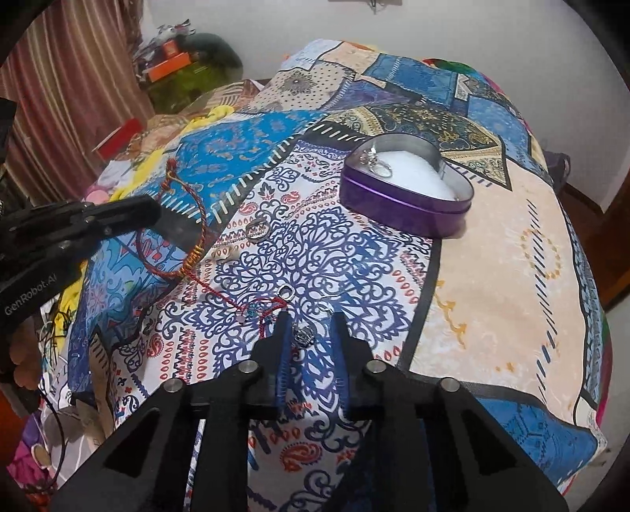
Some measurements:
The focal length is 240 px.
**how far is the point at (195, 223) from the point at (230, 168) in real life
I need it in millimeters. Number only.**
77

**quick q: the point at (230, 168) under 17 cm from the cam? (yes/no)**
no

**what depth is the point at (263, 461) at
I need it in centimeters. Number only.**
7.8

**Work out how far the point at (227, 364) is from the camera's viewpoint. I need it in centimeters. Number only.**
11.5

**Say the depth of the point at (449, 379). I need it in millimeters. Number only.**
64

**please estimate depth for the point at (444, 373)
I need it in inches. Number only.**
3.8

